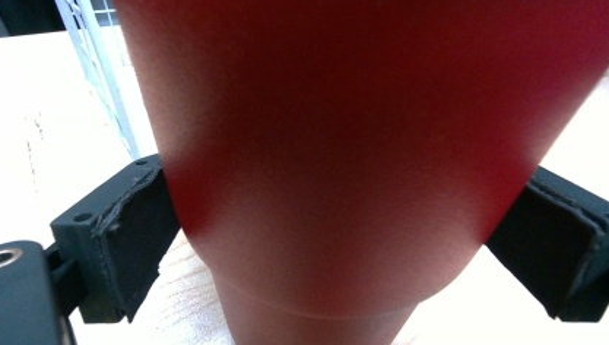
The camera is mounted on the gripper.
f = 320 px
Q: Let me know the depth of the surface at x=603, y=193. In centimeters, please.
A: roughly 21.2 cm
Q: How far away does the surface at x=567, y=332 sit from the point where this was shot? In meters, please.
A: roughly 0.135 m
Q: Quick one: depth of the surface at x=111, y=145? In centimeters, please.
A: roughly 21.3 cm
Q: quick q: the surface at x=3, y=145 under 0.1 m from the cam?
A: no
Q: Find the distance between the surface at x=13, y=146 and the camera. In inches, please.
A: roughly 8.1 in
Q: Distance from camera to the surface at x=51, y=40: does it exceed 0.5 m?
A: no
